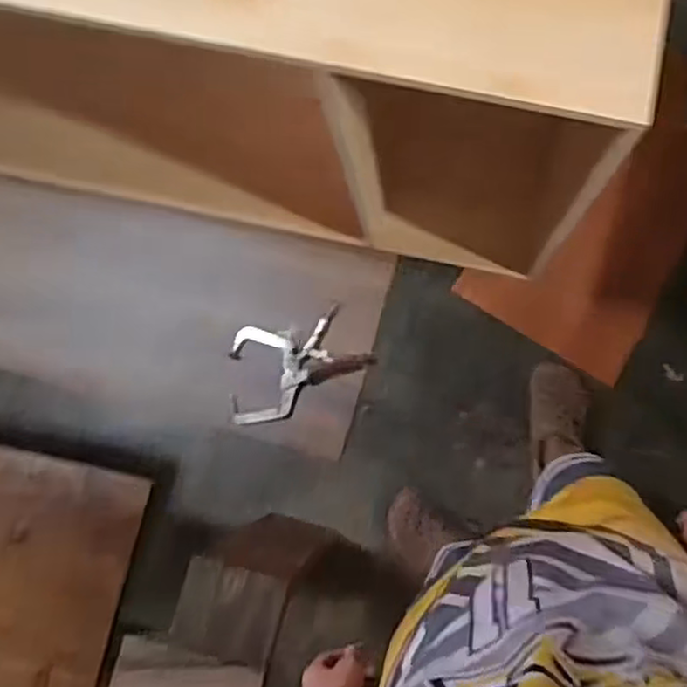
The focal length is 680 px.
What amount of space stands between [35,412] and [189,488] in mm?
333

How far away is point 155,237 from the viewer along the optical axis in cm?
145.1

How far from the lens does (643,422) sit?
1392 mm

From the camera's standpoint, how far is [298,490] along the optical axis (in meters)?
1.453

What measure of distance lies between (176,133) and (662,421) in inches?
45.24

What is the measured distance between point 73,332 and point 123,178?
325 millimetres

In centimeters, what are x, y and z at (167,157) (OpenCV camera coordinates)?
(-35.8, -38.9, 142.0)

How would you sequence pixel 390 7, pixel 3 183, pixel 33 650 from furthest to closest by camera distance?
1. pixel 3 183
2. pixel 33 650
3. pixel 390 7

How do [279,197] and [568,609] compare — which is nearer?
[568,609]

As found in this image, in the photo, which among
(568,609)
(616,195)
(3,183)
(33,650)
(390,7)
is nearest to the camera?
(568,609)

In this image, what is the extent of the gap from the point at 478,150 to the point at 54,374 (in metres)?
1.000

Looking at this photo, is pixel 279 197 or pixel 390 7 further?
pixel 279 197

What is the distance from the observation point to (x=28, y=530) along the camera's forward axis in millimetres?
962

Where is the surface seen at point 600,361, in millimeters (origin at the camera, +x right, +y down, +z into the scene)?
(556, 36, 1442)

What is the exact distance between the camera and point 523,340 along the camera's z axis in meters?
1.389

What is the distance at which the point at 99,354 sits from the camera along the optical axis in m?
1.455

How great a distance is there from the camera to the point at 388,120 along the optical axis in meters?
1.479

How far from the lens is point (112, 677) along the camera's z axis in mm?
953

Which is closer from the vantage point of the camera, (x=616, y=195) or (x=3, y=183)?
(x=616, y=195)

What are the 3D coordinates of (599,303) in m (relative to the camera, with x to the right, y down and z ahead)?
(0.566, -0.091, 1.457)

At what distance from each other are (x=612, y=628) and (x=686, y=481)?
1.046 m

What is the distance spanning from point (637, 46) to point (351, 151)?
0.416 meters

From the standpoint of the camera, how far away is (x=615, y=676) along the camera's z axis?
38.3cm
